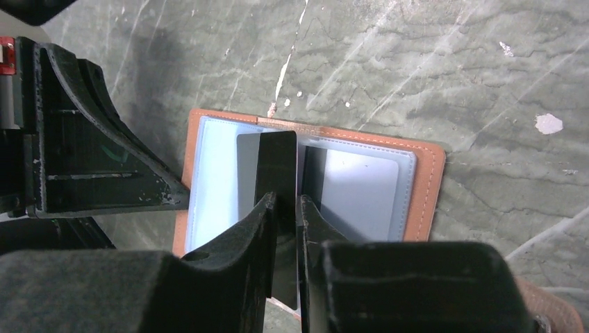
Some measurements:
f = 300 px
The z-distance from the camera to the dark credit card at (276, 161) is 15 cm.
